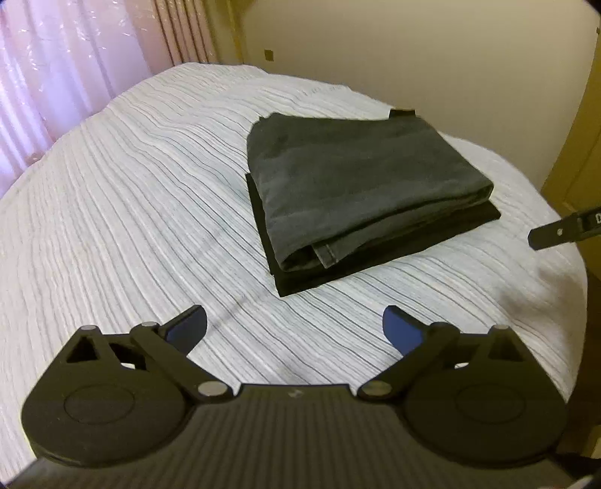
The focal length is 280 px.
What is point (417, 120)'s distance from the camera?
434 mm

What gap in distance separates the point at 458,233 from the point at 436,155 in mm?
125

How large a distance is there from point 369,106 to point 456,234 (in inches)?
15.12

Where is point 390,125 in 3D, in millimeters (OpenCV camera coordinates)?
(162, -200, 430)

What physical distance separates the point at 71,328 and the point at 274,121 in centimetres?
46.0

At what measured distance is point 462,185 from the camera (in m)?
0.34

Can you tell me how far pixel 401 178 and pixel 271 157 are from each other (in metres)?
0.19

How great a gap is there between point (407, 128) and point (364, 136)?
85mm

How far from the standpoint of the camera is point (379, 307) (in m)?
0.31

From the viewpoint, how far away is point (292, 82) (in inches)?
26.69

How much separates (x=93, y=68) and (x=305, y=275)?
5.751ft

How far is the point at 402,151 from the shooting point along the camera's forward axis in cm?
38.9

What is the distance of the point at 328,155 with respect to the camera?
391mm

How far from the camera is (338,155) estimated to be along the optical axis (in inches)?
15.36

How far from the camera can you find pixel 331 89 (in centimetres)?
64.6

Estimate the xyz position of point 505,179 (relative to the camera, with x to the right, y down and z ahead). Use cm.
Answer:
(40.6, -12.3, 42.1)

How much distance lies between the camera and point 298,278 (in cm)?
33.5

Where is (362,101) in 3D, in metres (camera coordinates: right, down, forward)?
(0.160, -0.338, 0.598)
